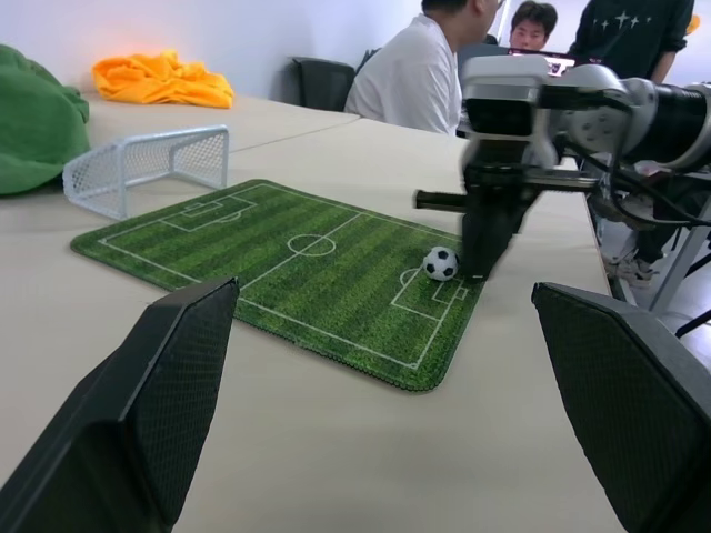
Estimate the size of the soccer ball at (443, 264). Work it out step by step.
True size ≈ 2.2 cm
Edges: (425, 259), (458, 269)
Apparent size = √((458 − 425)² + (269 − 259)²) = 34 px
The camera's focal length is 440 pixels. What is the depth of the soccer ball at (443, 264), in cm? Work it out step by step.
Distance = focal length × true size ÷ apparent size = 440 × 2.2 ÷ 34 = 28.5 cm
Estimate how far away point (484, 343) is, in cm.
22.8
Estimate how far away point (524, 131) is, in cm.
26.6
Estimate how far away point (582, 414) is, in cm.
8.0
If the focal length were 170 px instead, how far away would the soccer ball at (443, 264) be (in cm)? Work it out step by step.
Distance = focal length × true size ÷ apparent size = 170 × 2.2 ÷ 34 = 11.0 cm
